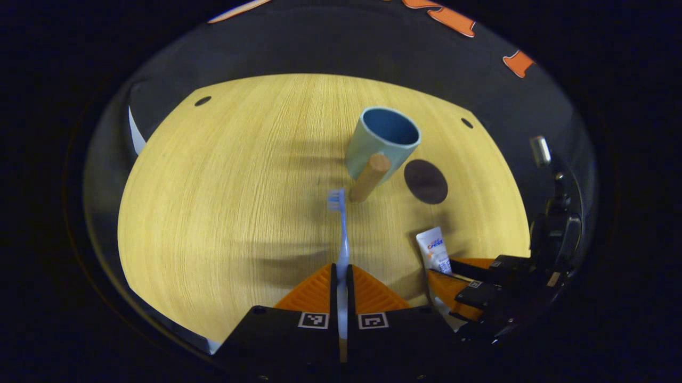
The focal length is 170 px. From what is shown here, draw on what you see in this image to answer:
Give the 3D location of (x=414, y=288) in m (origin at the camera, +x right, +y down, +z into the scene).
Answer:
(0.102, 0.150, 0.184)

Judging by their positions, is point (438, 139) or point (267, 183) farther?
point (438, 139)

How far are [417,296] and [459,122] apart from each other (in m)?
0.59

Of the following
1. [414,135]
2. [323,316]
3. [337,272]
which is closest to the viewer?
[323,316]

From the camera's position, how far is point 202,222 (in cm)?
18.4

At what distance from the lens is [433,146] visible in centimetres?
32.4

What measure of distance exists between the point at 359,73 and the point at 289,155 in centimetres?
44.0

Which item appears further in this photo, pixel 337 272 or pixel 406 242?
pixel 406 242

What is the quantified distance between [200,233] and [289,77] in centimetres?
54.2

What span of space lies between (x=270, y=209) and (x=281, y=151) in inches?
4.40

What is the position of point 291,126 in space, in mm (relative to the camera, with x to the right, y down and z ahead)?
(-95, -146, 291)

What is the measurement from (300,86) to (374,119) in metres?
0.32

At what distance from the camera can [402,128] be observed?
0.684 ft

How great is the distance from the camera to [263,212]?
0.21 m

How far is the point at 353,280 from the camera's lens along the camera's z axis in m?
0.11

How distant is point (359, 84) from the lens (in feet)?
1.36

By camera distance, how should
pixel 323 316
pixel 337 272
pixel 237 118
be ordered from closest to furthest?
1. pixel 323 316
2. pixel 337 272
3. pixel 237 118

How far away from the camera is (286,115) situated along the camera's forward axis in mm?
307

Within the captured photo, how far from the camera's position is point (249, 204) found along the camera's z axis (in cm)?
20.8

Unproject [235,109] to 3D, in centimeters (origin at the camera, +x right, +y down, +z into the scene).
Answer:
(-25.8, -23.4, 30.6)

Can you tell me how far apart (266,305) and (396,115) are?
330 mm

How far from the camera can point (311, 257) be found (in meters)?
0.19

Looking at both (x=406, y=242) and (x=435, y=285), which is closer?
(x=435, y=285)
